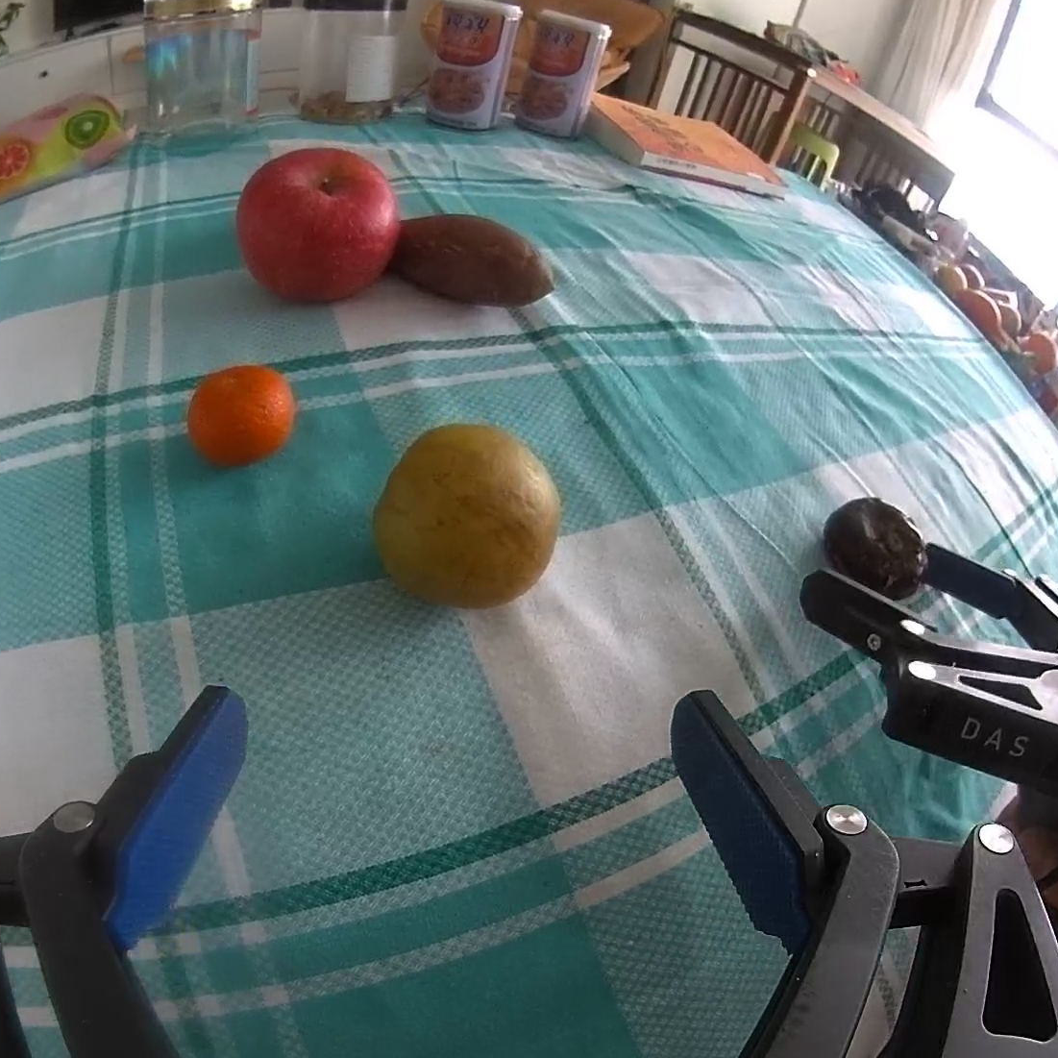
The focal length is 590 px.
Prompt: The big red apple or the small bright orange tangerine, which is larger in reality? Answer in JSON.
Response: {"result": "big red apple"}

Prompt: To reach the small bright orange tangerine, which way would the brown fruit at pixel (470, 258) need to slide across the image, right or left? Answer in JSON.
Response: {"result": "left"}

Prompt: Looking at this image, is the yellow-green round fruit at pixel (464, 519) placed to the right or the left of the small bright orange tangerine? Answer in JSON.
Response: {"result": "right"}

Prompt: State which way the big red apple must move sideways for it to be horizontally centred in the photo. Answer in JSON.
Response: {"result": "right"}

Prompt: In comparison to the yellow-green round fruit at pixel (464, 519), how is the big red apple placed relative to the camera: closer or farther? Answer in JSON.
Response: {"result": "farther"}

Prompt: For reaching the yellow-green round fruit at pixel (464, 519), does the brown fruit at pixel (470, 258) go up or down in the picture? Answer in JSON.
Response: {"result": "down"}

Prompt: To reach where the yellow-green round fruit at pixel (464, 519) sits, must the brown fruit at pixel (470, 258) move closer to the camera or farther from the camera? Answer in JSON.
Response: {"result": "closer"}

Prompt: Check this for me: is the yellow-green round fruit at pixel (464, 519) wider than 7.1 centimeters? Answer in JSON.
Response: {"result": false}

